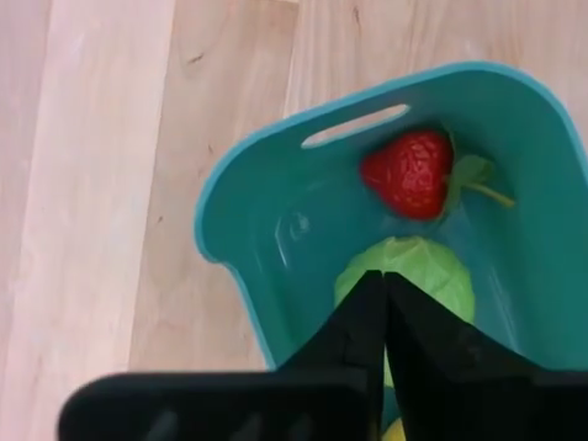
1. 2 centimetres wide hole, the red fruit at <404, 170> pass or not
(yes/no)
no
2. How far do you reckon the red fruit at <404, 170> is from the teal tub at <290, 214>? Use centimetres.
4.7
